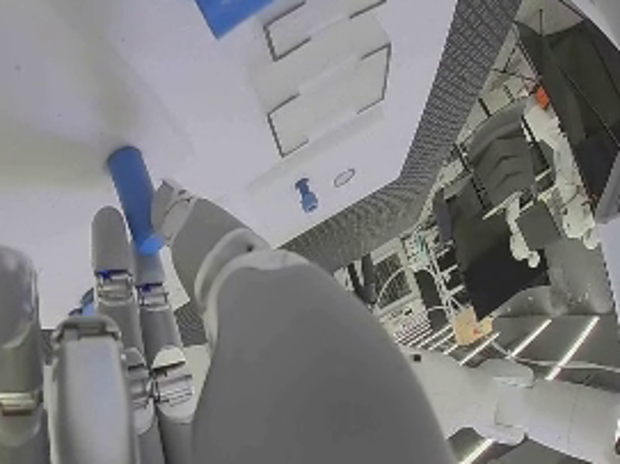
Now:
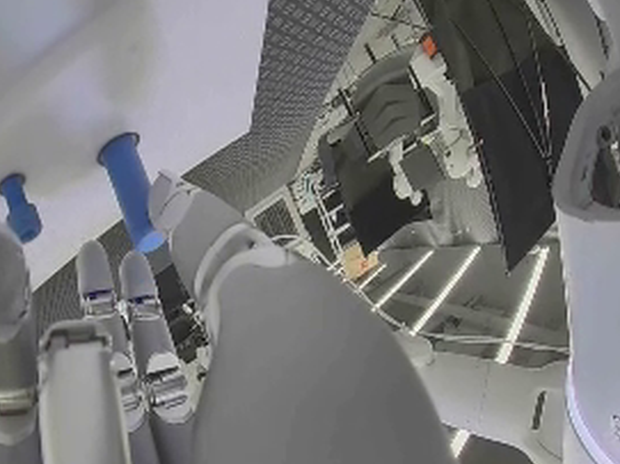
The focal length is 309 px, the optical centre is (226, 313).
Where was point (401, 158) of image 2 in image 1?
[517, 216]
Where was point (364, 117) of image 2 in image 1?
[480, 172]
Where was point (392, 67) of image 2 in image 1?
[506, 120]
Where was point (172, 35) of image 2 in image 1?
[380, 114]
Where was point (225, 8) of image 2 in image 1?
[404, 102]
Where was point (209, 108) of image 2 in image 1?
[383, 155]
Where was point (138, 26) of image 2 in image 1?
[370, 109]
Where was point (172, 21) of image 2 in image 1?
[382, 108]
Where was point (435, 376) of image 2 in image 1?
[532, 398]
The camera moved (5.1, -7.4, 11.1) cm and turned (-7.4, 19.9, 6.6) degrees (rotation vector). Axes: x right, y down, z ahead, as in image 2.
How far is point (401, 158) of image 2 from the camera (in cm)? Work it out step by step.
Match in image 1: (517, 216)
Lens distortion: too large to triangulate
Depth by eye ≈ 203.0 cm
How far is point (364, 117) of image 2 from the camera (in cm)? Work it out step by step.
Match in image 1: (480, 172)
Lens distortion: too large to triangulate
Depth by eye ≈ 143.3 cm
